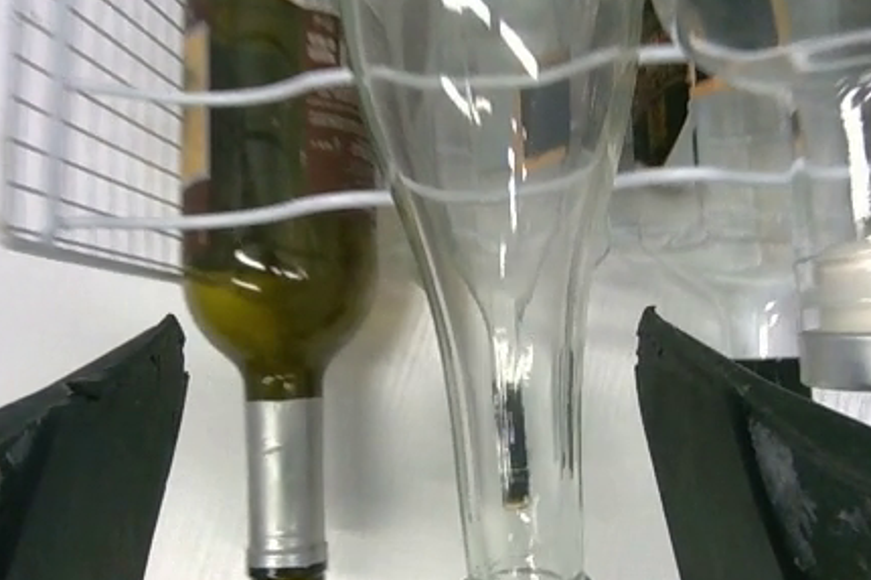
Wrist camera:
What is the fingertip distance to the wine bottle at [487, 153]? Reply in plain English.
5.8 cm, roughly.
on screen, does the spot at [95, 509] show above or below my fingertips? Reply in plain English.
The spot at [95, 509] appears below the fingertips in the picture.
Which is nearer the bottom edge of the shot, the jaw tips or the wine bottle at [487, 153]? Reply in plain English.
The jaw tips are closer to the bottom edge than the wine bottle at [487, 153].
